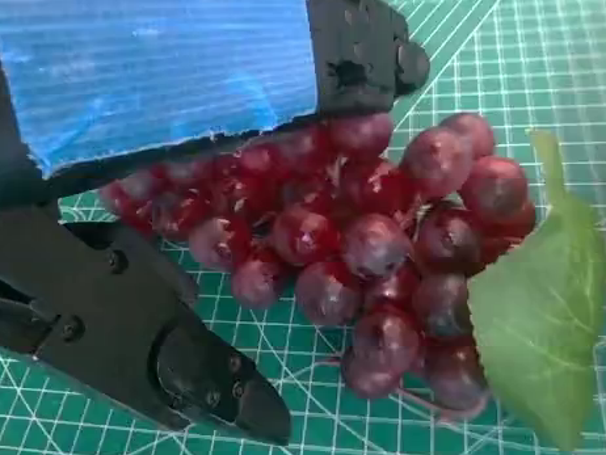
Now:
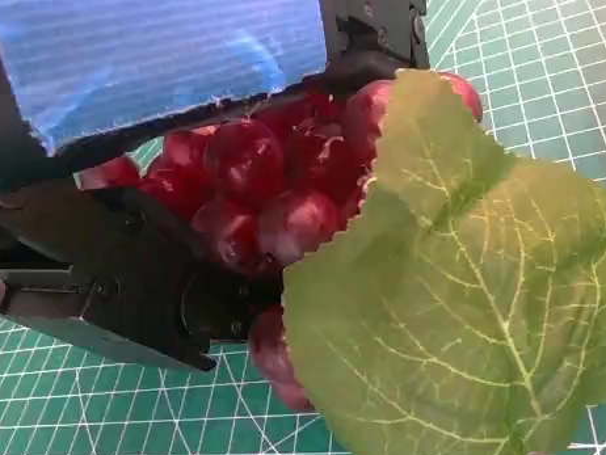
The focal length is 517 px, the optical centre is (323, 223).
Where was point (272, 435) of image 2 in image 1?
[296, 371]
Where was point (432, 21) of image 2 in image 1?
[437, 28]
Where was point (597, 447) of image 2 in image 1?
hidden
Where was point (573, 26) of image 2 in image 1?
[555, 68]
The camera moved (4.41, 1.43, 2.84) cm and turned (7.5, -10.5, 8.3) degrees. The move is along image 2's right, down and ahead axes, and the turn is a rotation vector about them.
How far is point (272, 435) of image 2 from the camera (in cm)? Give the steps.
Same point in image 1: (296, 371)
Lens distortion: small
With the camera's turn undone = (296, 371) rotated by (-7.5, 10.5, -8.3) degrees = (420, 445)
Parallax in x = 420 - 272 = 148 px
Pixels from centre = 420 - 323 = 97 px
Depth = (focal length * move right - pixels from centre * move ahead) / parallax = (517 * 4.41 - 97 * 2.84) / 148 = (2279.97 - 275.48) / 148 = 2004.49 / 148 = 13.5 cm
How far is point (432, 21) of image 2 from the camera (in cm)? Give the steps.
Same point in image 1: (437, 28)
Lens distortion: small
With the camera's turn undone = (437, 28) rotated by (-7.5, 10.5, -8.3) degrees = (509, 73)
Parallax in x = 509 - 432 = 77 px
Pixels from centre = 509 - 323 = 186 px
Depth = (focal length * move right - pixels from centre * move ahead) / parallax = (517 * 4.41 - 186 * 2.84) / 77 = (2279.97 - 528.24) / 77 = 1751.73 / 77 = 22.7 cm
